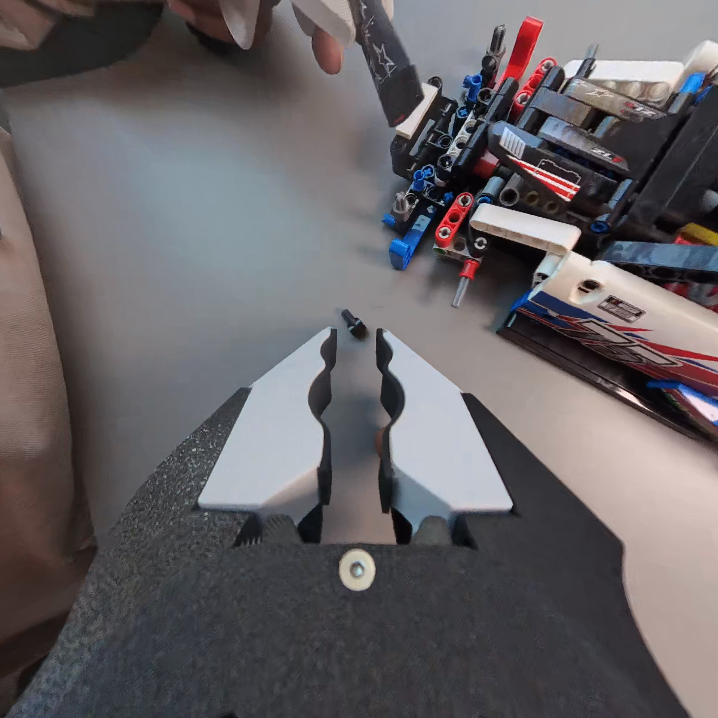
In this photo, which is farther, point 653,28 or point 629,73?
point 653,28

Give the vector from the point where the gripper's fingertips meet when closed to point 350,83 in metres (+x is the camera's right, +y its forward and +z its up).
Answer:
(-0.005, 0.019, 0.143)

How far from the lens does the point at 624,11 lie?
14.8cm

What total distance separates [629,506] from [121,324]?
0.963ft

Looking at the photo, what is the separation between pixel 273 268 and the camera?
175 millimetres

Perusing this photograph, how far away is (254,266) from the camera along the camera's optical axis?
0.581 ft

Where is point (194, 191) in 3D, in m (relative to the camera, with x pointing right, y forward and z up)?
(-0.102, 0.186, 0.103)

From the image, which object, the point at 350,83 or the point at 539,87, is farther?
the point at 350,83

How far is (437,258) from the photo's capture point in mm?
159

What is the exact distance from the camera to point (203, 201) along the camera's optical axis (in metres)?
0.185

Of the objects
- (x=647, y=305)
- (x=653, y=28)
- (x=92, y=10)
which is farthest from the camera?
(x=92, y=10)

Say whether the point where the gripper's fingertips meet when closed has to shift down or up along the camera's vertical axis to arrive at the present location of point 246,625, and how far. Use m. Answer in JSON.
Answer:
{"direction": "down", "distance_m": 0.053}

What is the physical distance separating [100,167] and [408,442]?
0.265m

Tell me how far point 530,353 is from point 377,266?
90 millimetres

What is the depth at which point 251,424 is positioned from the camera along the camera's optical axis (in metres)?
0.082

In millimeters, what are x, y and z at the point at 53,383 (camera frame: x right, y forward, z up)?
(-173, 170, -14)

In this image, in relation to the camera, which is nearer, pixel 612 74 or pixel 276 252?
pixel 612 74

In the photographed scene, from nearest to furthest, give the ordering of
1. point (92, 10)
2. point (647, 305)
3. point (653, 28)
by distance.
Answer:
point (647, 305), point (653, 28), point (92, 10)

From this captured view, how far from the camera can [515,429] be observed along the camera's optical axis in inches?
5.84

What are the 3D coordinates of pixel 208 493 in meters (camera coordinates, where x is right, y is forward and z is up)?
(-0.032, 0.065, -0.029)

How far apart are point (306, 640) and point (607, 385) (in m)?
0.155

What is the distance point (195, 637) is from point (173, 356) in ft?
0.566

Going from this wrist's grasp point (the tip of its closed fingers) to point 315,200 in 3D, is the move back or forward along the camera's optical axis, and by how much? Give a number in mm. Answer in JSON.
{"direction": "forward", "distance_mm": 20}

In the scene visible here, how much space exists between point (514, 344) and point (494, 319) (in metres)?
0.015

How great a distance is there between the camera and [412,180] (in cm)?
15.2

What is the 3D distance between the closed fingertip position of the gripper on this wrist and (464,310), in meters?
0.055

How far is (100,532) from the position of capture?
18.6cm
